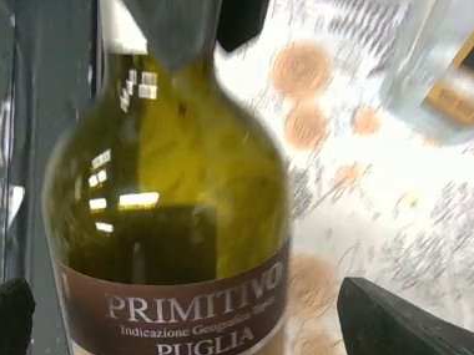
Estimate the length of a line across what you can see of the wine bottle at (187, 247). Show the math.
Real size ~ 6.6 cm
Endpoints: (50, 247), (288, 247)
Size in the image = 288 - 50 = 238 px
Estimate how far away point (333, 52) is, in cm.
36.7
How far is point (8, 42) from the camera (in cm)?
40.7
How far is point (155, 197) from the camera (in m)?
0.131
